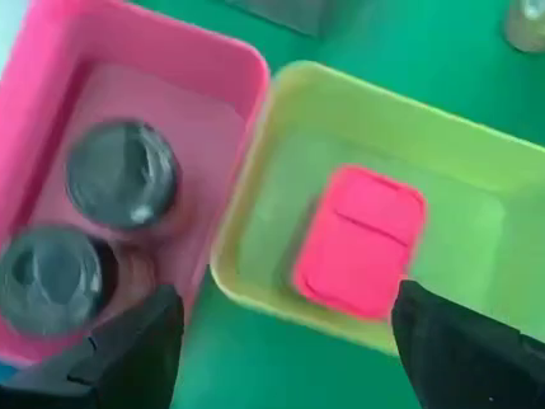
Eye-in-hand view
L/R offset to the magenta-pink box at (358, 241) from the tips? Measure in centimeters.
right 4.0 centimetres
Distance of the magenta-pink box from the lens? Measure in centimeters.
18.7 centimetres
